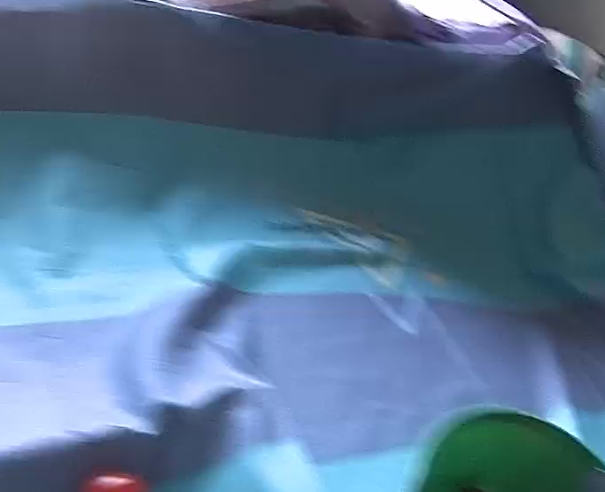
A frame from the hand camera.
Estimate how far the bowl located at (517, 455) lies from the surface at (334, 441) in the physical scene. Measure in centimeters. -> That's roughly 12.6 cm.
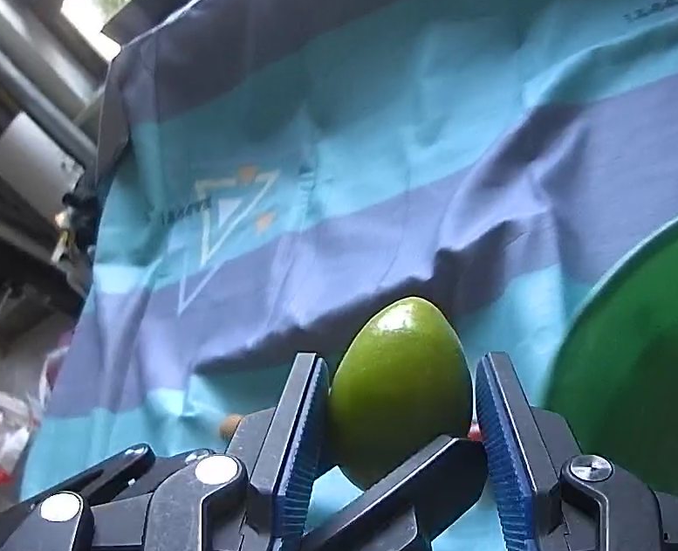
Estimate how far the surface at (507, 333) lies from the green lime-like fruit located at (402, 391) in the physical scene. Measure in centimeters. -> That's roughly 19.0 cm.
